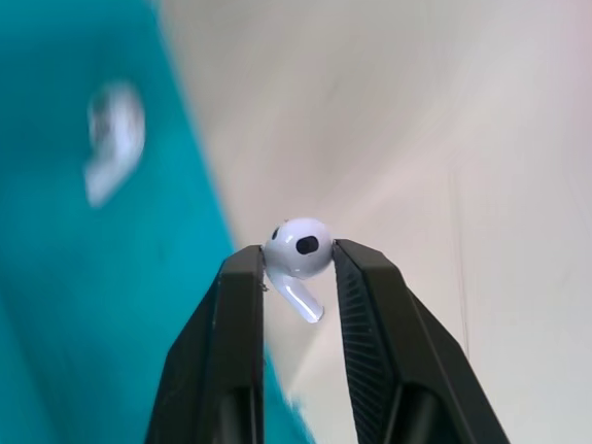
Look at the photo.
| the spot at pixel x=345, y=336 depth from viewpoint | 8.4 centimetres |
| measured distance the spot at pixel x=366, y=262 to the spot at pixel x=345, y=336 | 1.6 centimetres |
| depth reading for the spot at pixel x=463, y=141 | 20.6 centimetres |
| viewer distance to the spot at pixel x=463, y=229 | 20.4 centimetres |
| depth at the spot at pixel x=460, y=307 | 20.1 centimetres |
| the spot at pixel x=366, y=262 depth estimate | 8.2 centimetres |
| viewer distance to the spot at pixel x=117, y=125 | 14.9 centimetres |
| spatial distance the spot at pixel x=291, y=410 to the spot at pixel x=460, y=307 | 10.0 centimetres |
